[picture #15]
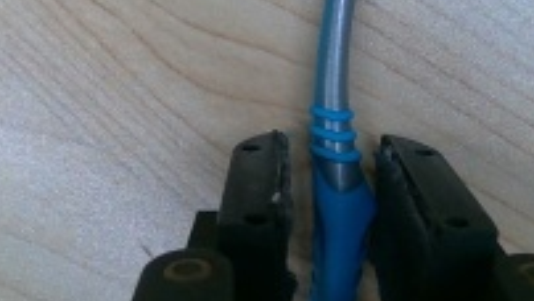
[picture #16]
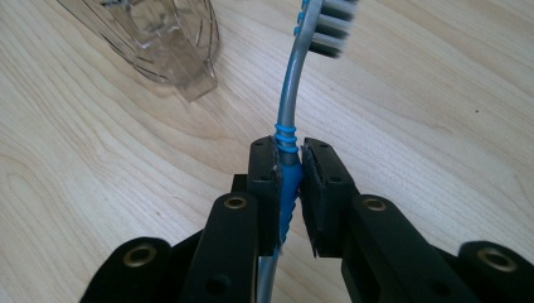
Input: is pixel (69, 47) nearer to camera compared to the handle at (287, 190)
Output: No.
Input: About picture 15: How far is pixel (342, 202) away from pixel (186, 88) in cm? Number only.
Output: 4.0
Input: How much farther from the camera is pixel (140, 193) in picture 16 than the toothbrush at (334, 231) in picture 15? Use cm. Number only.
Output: 10.2
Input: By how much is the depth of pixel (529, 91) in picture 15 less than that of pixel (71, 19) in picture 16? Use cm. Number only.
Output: 12.5
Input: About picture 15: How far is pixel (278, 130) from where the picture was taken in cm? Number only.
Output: 11.0
